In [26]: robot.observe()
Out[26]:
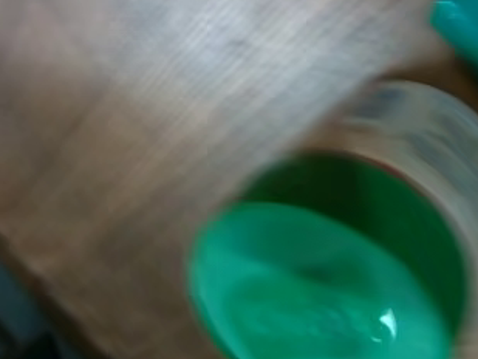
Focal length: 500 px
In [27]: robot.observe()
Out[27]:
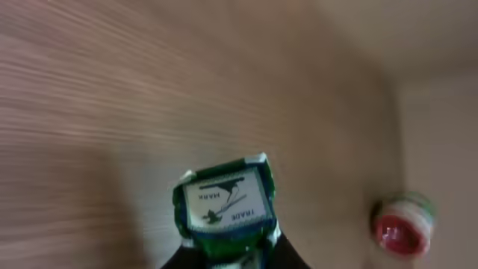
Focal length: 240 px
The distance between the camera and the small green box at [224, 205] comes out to 7.2 cm.
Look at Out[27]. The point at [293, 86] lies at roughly 23.9 cm from the camera.
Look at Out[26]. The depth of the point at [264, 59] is 18.8 cm.
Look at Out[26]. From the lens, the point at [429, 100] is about 14.1 cm away.
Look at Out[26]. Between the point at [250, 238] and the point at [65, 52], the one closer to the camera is the point at [250, 238].
